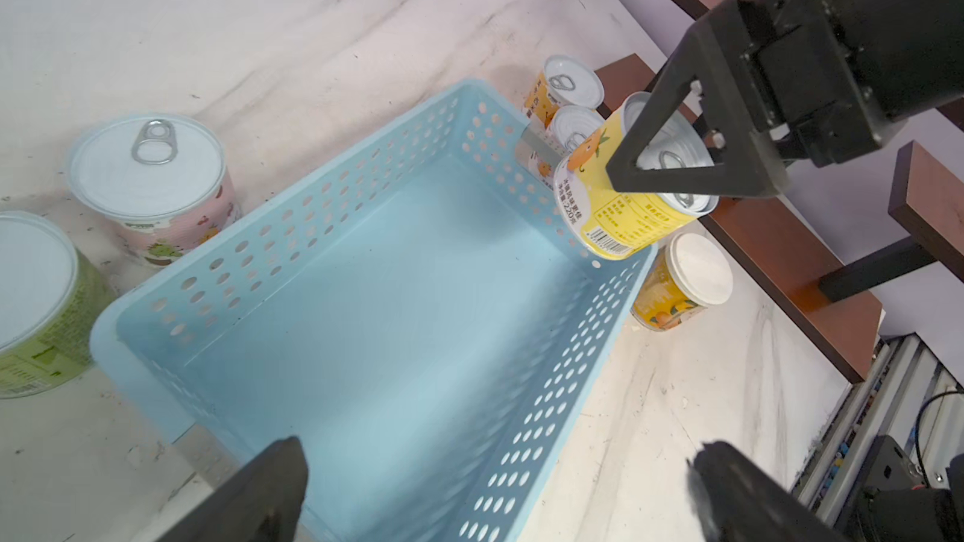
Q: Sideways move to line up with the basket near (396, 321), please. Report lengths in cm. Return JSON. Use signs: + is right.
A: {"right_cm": -8.3}
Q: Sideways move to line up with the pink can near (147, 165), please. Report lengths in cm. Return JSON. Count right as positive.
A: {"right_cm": -21.2}
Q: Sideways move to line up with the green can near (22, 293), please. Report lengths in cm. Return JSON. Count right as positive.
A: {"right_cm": -22.9}
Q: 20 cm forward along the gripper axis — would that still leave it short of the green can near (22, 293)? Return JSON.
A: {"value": false}
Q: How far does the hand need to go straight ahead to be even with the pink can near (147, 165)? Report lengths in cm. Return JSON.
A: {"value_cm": 17.0}
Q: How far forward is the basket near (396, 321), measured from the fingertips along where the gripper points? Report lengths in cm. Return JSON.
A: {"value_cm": 18.6}
